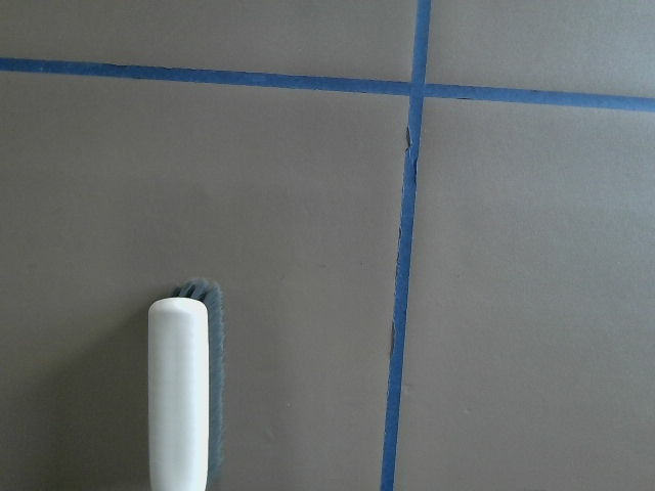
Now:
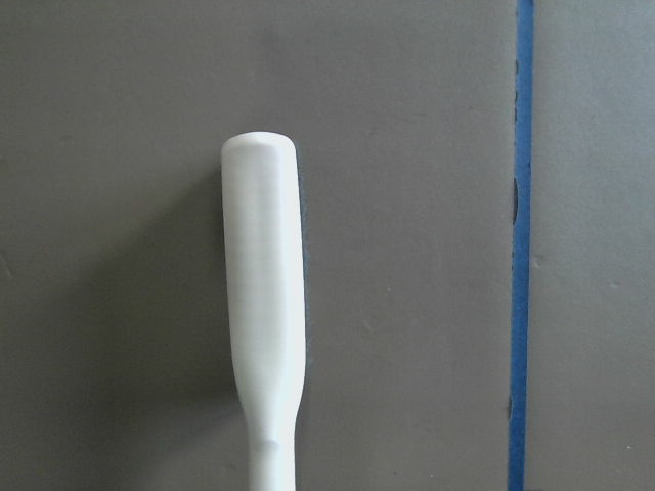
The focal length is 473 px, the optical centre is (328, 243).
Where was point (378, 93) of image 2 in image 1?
[287, 247]
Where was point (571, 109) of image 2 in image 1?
[441, 270]
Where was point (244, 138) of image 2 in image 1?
[166, 304]
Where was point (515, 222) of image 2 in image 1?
[391, 356]
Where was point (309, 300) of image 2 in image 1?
[223, 409]
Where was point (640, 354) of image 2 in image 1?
[485, 465]
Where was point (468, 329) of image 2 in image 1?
[350, 439]
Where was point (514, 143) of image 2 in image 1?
[394, 294]
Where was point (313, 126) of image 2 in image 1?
[234, 270]
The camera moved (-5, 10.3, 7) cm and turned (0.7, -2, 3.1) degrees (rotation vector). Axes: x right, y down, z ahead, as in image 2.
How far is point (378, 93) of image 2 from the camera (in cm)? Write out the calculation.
Match in image 1: (287, 247)
Lens distortion: small
Corrected for the turn = (287, 247) rotated by (-0.7, 2, -3.1) degrees = (304, 255)
Disparity in y = 255 - 93 = 162 px
Pixels from centre = 255 - 243 = 12 px
Depth = (focal length × move down - pixels from centre × move ahead) / disparity = (473 × 10.3 - 12 × 7) / 162 = (4871.9 - 84) / 162 = 4787.9 / 162 = 29.6 cm
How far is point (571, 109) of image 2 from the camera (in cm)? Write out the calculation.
Match in image 1: (441, 270)
Lens distortion: small
Corrected for the turn = (441, 270) rotated by (-0.7, 2, -3.1) degrees = (460, 269)
Disparity in y = 269 - 109 = 160 px
Pixels from centre = 269 - 243 = 26 px
Depth = (focal length × move down - pixels from centre × move ahead) / disparity = (473 × 10.3 - 26 × 7) / 160 = (4871.9 - 182) / 160 = 4689.9 / 160 = 29.3 cm
